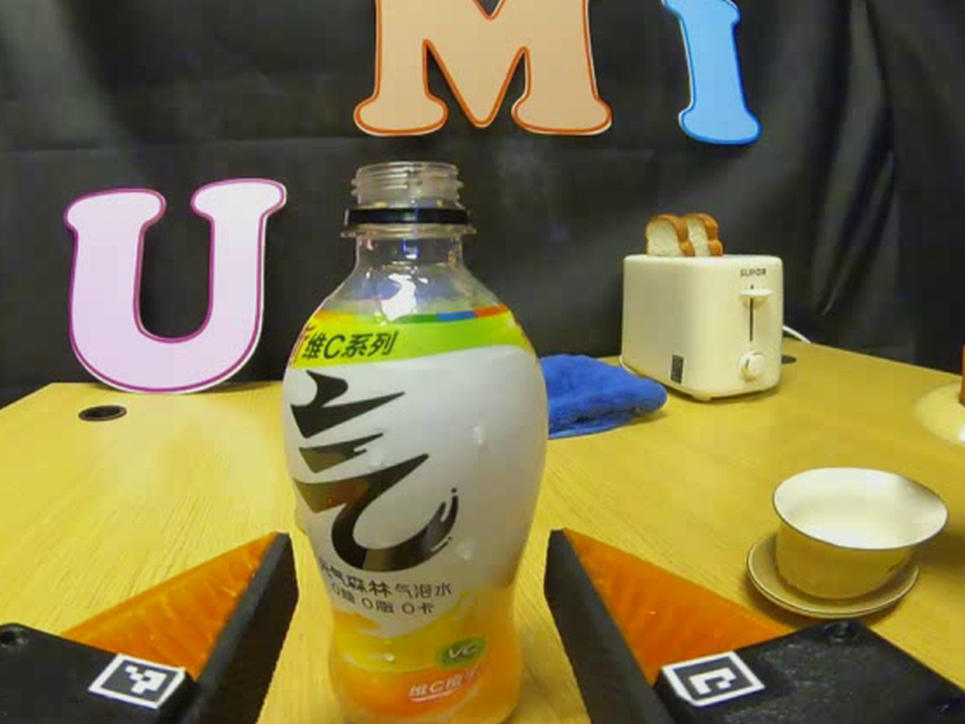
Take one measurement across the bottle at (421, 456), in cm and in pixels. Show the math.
Real size: about 5.5 cm
Edges: (288, 456), (543, 456)
Size in the image = 543 - 288 = 255 px
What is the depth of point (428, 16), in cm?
61.5
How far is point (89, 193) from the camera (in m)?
0.586
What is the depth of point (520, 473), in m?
0.112
